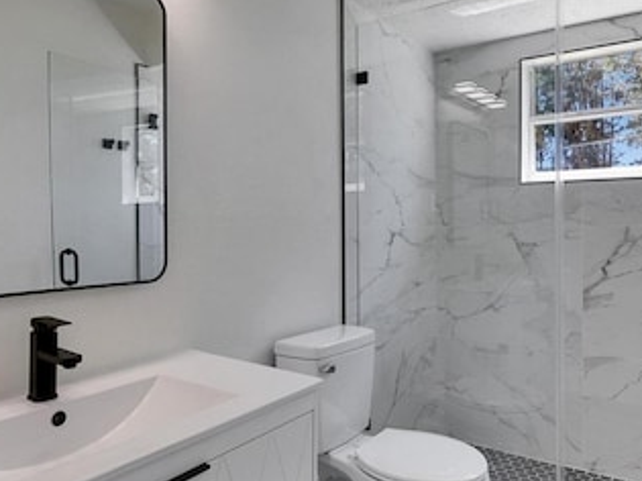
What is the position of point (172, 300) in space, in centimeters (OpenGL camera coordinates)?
(-44, -18, -173)

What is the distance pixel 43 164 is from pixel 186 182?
0.44 meters

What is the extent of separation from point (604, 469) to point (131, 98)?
263 centimetres

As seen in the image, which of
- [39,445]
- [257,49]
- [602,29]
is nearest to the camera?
[39,445]

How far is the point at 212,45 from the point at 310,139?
58 centimetres

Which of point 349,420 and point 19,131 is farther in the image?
point 349,420

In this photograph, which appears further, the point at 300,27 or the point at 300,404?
the point at 300,27

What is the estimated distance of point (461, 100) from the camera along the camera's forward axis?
9.59ft

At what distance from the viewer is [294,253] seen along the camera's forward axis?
7.25 ft

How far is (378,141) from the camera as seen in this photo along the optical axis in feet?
8.88

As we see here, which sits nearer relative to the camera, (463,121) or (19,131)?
(19,131)

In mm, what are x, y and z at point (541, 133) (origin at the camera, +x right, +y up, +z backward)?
(1049, 512, -2714)

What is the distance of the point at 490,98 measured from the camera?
2.84 metres

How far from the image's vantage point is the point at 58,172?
1.45 m

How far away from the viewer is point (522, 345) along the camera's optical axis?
2.85 m

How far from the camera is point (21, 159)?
54.2 inches

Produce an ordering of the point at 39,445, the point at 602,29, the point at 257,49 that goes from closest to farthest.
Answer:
1. the point at 39,445
2. the point at 257,49
3. the point at 602,29

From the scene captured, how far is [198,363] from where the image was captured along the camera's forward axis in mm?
1650

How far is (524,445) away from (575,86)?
1799 millimetres

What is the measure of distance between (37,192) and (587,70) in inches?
101

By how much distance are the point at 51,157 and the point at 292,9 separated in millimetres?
1162

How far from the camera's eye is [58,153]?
145cm

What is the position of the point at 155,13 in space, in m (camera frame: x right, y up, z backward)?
(-0.48, 0.66, -1.67)
